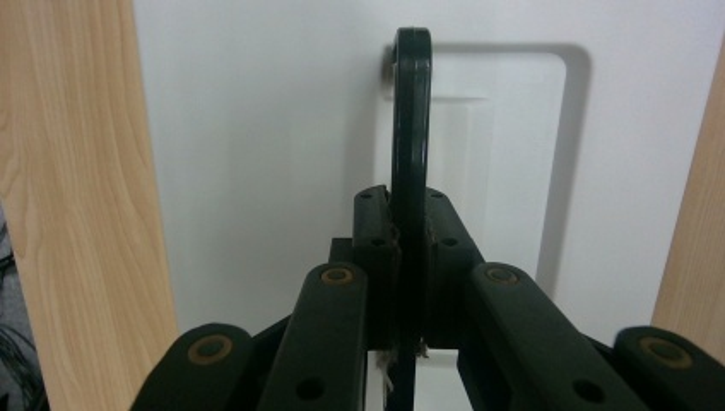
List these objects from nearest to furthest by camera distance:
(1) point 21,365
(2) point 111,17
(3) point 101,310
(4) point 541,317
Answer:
(4) point 541,317 → (2) point 111,17 → (3) point 101,310 → (1) point 21,365

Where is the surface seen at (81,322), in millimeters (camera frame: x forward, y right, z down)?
(345, -264, 109)

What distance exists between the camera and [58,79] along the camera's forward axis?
0.944 ft

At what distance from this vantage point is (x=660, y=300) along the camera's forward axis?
0.267m

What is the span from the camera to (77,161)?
30.3cm

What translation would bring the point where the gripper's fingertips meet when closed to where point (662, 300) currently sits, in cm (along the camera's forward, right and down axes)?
(15.3, 20.8, 6.1)

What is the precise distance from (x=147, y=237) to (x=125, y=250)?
0.088 feet

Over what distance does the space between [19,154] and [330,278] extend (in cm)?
36.8

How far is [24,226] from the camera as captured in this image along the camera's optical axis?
0.326 m

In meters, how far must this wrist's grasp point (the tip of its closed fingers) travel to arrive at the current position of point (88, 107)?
0.299

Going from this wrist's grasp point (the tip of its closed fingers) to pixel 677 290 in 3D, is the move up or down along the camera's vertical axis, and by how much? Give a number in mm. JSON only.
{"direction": "down", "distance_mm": 53}

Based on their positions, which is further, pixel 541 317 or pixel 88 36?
pixel 88 36

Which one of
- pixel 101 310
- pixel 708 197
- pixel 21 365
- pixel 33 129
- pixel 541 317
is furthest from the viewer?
pixel 21 365

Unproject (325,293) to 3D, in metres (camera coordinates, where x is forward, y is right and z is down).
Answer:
(0.071, -0.007, 0.017)

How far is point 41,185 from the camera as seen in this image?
0.313 m

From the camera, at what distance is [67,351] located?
0.356 metres

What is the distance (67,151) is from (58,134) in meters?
0.015

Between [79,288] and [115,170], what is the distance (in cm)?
12.3

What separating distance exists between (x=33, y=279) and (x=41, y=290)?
0.012m

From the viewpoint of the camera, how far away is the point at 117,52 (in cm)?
27.6

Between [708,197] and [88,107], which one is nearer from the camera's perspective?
[708,197]

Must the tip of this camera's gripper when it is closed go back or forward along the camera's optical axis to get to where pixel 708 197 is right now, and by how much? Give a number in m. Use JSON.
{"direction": "forward", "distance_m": 0.133}

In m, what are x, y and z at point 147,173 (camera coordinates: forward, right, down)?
(0.298, -0.173, -0.026)

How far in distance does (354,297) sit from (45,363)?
1.474 ft

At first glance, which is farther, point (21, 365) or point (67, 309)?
point (21, 365)

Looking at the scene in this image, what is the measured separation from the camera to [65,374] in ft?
1.191

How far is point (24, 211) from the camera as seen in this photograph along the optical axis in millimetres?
322
